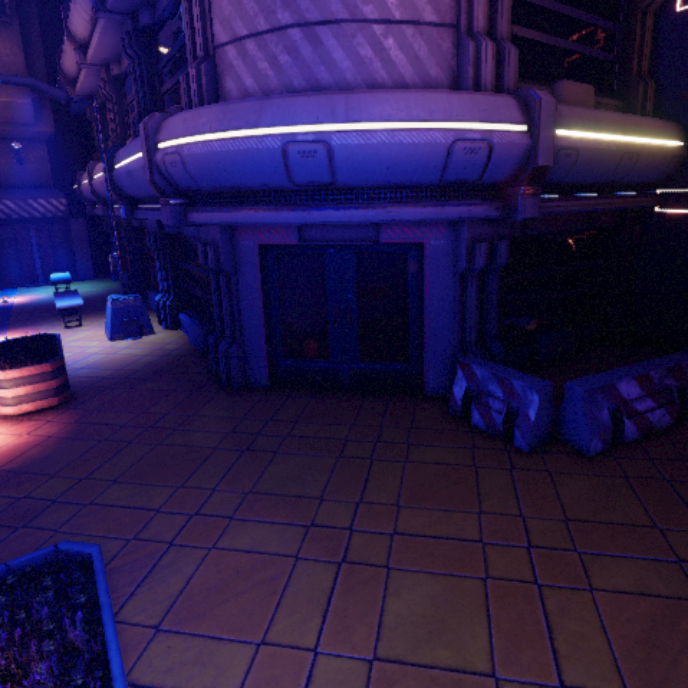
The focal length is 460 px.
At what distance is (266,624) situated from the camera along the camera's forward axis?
4.02 meters

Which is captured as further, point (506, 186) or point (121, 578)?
point (506, 186)

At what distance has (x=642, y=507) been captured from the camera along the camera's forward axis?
16.4ft

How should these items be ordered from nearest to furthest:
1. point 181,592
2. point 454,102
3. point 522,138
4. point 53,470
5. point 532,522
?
point 181,592 < point 532,522 < point 454,102 < point 522,138 < point 53,470

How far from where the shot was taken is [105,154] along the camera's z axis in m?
11.0

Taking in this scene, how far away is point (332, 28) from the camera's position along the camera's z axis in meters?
5.91

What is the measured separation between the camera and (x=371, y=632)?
387 centimetres

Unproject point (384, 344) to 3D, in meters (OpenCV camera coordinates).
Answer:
(0.71, -0.03, 7.95)

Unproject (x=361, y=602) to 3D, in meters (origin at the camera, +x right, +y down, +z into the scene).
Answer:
(0.16, 2.17, 4.14)

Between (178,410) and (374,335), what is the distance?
3.48 m

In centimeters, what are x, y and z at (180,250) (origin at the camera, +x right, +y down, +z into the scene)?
(-424, -249, 1205)

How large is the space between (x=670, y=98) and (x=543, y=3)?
11.7 feet

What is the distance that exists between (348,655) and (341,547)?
43.4 inches

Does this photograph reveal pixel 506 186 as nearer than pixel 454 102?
No

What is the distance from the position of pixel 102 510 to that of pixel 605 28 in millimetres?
11418

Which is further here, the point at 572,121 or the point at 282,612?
the point at 572,121

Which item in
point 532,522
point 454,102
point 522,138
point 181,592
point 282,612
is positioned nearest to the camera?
point 282,612

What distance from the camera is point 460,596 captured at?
412cm

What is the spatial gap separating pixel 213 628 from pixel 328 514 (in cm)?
156

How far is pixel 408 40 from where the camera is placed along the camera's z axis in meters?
5.99

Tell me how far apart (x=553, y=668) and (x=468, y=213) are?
5.03 metres

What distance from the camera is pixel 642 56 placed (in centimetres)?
838

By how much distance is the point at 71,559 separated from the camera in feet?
12.3
